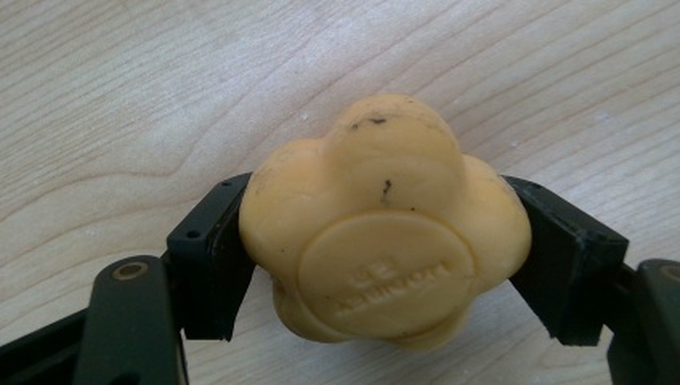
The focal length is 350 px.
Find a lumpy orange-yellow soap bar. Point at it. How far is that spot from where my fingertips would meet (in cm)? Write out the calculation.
Where the fingertips would meet: pixel (369, 215), depth ≈ 11.4 cm
Lumpy orange-yellow soap bar: pixel (385, 231), depth ≈ 6.4 cm
Ahead = object depth − fingertip depth = 6.4 − 11.4 = -5.0 cm
Right of the fingertips ≈ -0.1 cm
Down from the fingertips ≈ 0.0 cm
Straight-line distance = √(ahead² + right² + down²) = √((-5.0)² + (-0.1)² + 0.0²) = 5.0 cm
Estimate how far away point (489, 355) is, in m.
0.12
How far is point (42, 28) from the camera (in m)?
0.10
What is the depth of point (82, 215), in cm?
11.4
